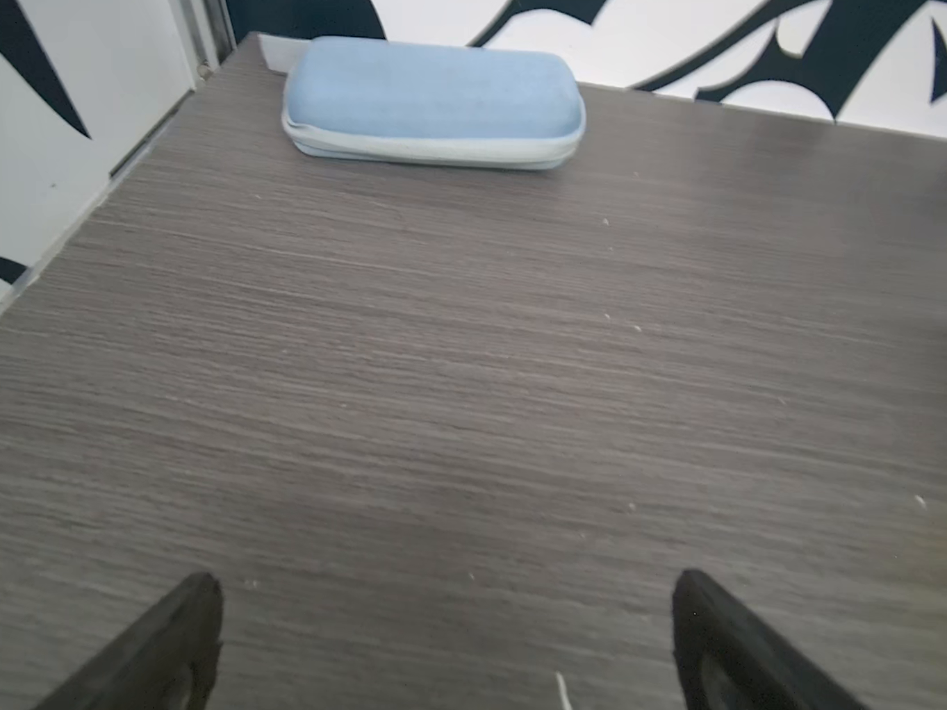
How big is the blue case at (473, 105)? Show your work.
Actual size ≈ 17.1 cm
Opposite edges: (285, 93), (584, 113)
Size in pixels = sqrt((584 - 285)^2 + (113 - 93)^2) = 300 px
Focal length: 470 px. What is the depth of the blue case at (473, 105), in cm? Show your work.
Distance from the camera = focal length * actual size / size in pixels = 470 * 17.1 / 300 = 26.8 cm
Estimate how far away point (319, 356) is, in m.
0.198
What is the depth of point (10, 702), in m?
0.126
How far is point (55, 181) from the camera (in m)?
0.292
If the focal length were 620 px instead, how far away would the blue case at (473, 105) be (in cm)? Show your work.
Distance from the camera = focal length * actual size / size in pixels = 620 * 17.1 / 300 = 35.3 cm
